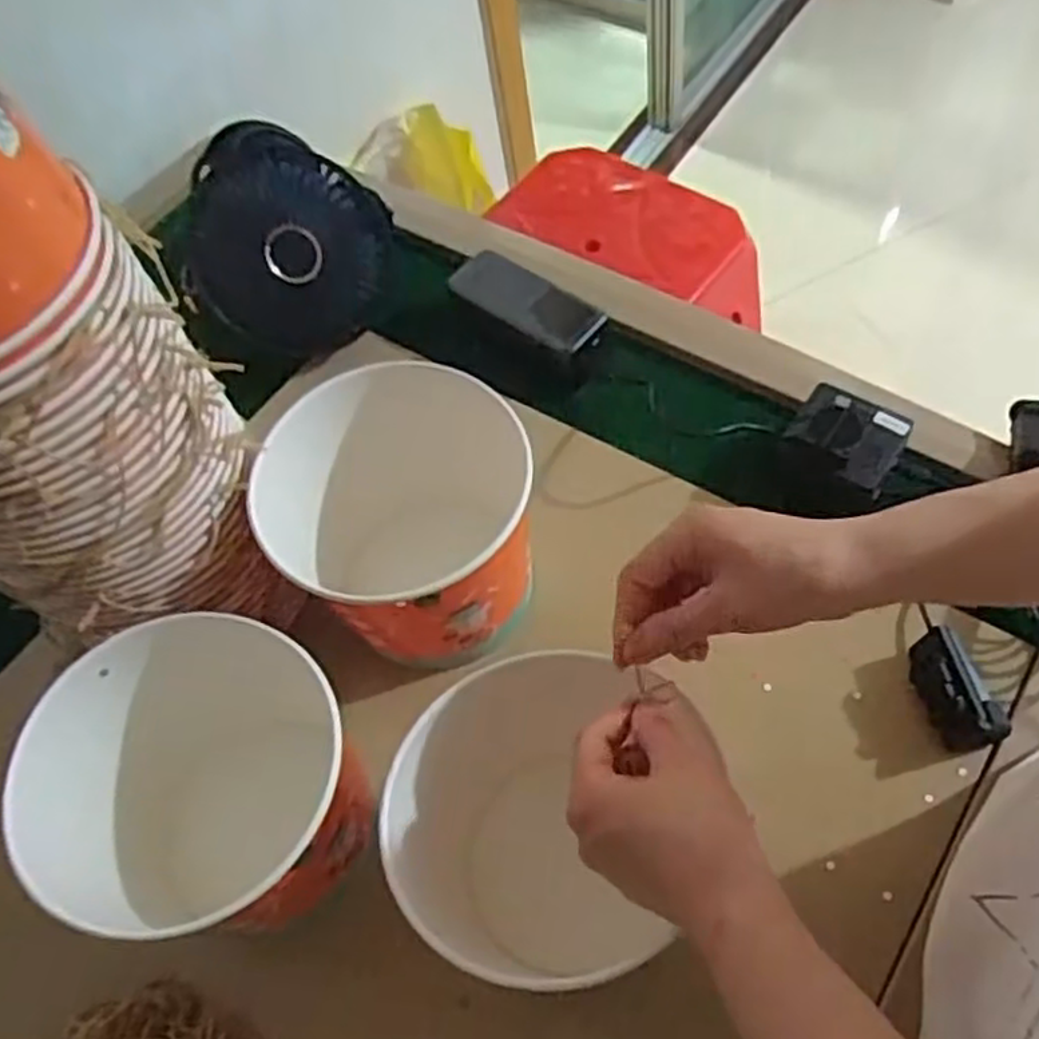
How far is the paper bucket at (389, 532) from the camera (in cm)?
56.3
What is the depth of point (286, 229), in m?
0.663
